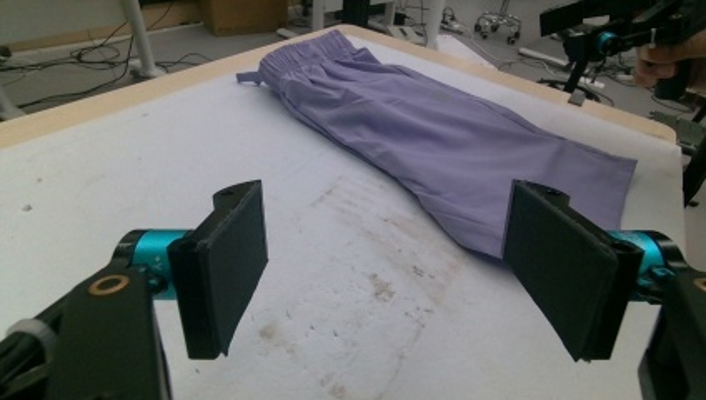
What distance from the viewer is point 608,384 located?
20.2cm

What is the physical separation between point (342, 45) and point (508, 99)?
23.6 cm

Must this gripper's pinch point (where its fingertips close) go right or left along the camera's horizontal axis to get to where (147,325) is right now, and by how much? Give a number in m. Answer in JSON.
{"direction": "left", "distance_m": 0.042}

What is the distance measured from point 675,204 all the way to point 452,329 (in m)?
0.294

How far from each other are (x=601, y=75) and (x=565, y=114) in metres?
2.588

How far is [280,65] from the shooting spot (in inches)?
15.58

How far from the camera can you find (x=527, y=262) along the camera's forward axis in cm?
9.6

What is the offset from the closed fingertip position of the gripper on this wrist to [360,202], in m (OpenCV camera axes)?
(-0.004, 0.000, 0.186)

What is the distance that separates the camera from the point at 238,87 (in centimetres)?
43.6

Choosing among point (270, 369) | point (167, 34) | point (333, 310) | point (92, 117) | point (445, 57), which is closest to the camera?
point (270, 369)

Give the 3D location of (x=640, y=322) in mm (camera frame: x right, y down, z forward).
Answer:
(187, 80, 234)

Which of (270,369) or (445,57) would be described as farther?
(445,57)

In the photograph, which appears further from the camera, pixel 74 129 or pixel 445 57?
pixel 445 57

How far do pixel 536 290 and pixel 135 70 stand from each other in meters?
2.128

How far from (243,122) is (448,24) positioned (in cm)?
305.4

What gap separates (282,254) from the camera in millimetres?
250

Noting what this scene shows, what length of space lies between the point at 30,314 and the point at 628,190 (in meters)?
0.488

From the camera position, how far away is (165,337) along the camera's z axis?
19.8 centimetres

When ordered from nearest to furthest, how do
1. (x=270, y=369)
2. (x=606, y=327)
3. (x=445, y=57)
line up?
1. (x=606, y=327)
2. (x=270, y=369)
3. (x=445, y=57)

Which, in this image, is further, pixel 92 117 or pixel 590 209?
pixel 92 117

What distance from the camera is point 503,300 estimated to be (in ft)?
0.782

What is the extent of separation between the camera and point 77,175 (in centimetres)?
29.1

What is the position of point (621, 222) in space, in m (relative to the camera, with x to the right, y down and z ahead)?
(0.240, 0.020, 0.320)

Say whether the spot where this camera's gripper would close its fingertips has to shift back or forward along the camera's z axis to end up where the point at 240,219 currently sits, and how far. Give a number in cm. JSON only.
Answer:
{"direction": "back", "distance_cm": 2.4}

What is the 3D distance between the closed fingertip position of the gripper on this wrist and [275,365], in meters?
0.129

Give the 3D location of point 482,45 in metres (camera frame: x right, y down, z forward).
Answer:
(0.979, -1.172, 2.737)

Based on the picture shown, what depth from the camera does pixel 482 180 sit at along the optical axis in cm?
31.6
